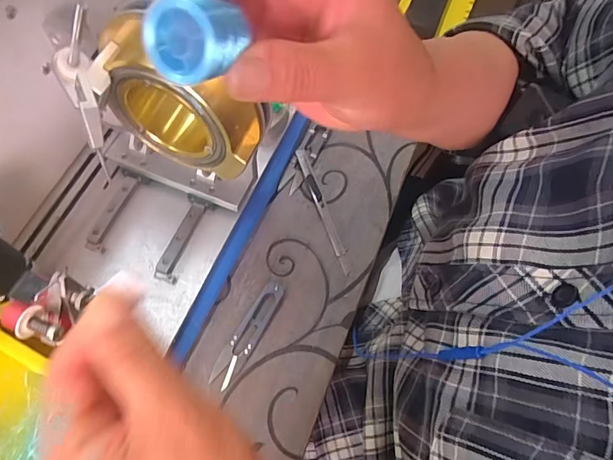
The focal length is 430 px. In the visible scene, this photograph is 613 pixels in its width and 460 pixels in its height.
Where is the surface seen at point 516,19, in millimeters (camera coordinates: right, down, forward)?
(147, -147, 322)

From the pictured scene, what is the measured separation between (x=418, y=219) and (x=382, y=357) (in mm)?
165

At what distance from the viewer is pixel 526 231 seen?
0.797 ft

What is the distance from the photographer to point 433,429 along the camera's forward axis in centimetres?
22.7

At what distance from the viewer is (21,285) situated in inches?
10.27

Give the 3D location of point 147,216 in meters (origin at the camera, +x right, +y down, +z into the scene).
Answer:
(-0.150, -0.011, 0.401)

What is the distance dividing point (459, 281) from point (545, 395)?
3.19 inches

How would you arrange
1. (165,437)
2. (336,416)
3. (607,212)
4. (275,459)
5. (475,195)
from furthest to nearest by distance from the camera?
(336,416) > (275,459) > (475,195) > (607,212) > (165,437)

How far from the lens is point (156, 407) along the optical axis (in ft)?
0.496

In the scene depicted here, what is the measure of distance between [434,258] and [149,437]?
0.215m

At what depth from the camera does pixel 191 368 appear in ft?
1.194

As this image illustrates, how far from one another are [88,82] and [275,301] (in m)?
0.225

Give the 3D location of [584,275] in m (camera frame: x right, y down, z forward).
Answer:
(0.130, 0.022, 0.206)

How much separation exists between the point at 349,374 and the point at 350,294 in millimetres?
74

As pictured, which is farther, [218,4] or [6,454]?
[6,454]

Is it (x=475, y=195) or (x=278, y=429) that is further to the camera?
(x=278, y=429)

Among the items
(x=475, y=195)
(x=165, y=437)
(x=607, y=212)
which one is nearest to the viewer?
(x=165, y=437)

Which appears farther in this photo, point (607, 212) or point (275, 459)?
point (275, 459)

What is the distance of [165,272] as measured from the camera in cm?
37.8

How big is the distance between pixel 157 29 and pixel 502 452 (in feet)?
0.707

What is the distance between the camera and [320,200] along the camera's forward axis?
0.439 metres

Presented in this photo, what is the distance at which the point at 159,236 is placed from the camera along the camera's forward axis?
0.396 meters

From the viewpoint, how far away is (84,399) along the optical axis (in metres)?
0.157
